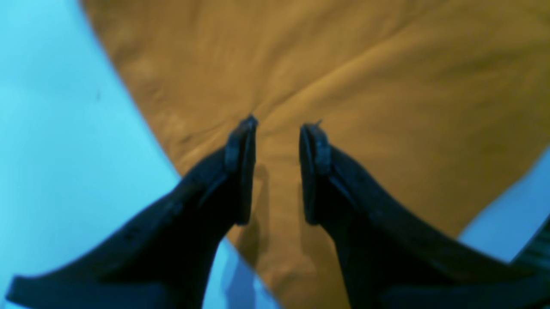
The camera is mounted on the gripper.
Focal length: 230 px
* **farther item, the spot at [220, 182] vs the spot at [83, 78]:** The spot at [83, 78]
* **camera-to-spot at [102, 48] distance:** 16 cm
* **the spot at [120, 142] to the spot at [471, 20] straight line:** 30 cm
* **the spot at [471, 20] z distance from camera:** 20 cm
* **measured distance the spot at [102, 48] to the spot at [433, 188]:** 28 cm
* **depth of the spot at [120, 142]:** 17 cm
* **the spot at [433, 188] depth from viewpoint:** 20 cm
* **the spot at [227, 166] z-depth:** 8 cm
